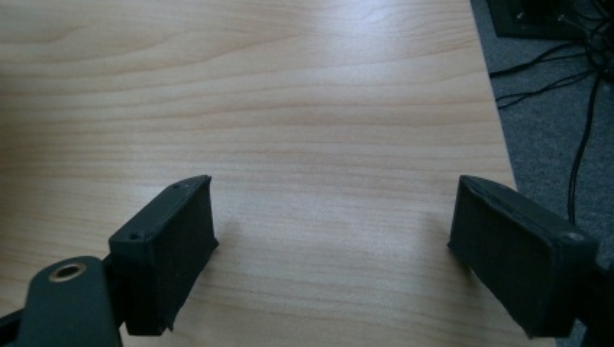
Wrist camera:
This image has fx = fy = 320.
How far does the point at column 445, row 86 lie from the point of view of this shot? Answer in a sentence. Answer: In camera coordinates, the point at column 445, row 86 has a depth of 140 mm.
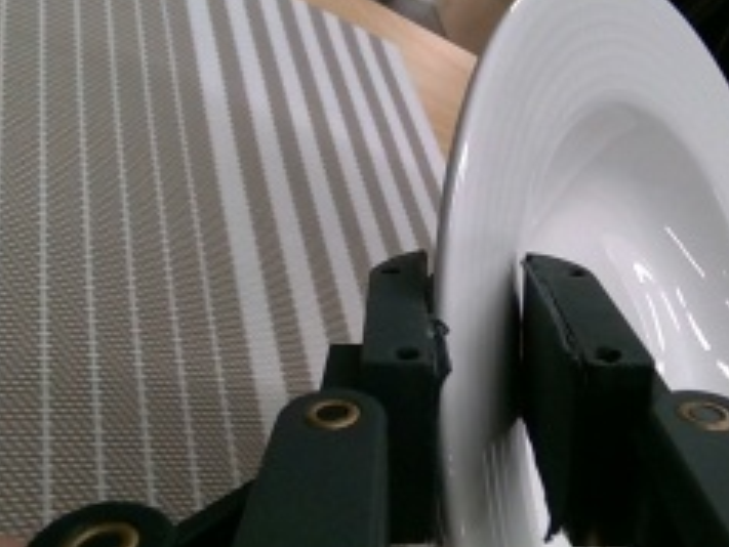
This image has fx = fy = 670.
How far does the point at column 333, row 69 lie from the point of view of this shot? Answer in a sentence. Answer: In camera coordinates, the point at column 333, row 69 has a depth of 366 mm.
